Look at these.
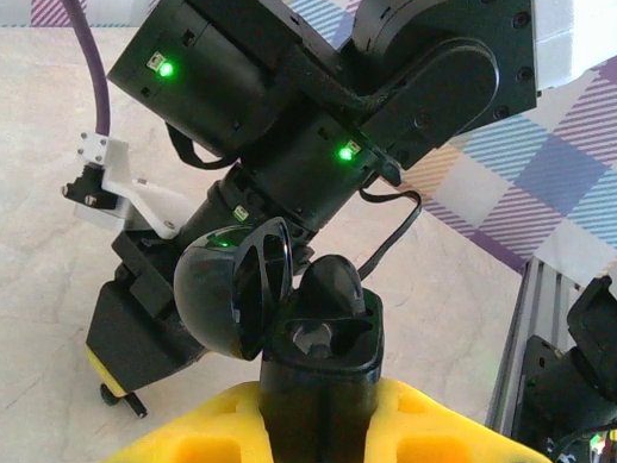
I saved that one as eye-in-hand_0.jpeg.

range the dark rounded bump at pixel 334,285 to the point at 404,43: 12.4 cm
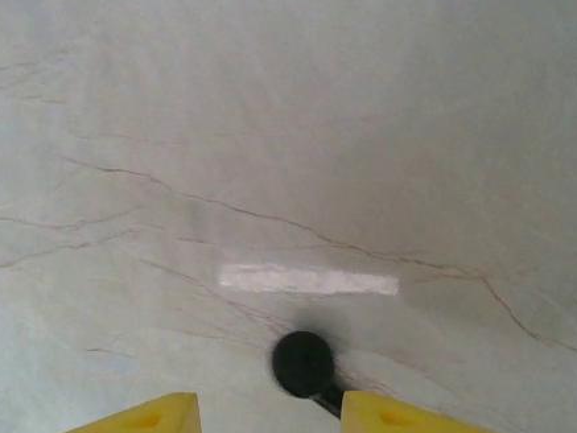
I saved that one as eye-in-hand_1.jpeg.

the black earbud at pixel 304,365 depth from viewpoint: 12.1 cm
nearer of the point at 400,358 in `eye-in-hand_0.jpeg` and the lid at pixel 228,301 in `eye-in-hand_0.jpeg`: The lid at pixel 228,301 in `eye-in-hand_0.jpeg`
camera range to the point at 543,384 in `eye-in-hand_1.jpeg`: 10.7 cm
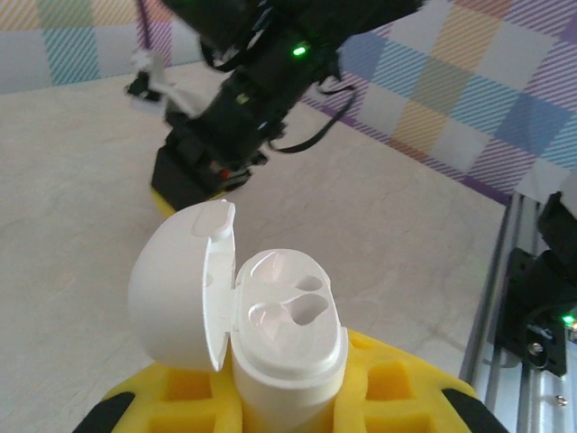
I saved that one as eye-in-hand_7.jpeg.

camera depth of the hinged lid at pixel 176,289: 5.8 cm
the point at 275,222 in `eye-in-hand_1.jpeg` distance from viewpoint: 11.7 cm
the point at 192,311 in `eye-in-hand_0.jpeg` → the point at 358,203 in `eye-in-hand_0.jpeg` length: 54.0 cm
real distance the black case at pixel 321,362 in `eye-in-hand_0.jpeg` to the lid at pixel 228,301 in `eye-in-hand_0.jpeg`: 1.7 cm
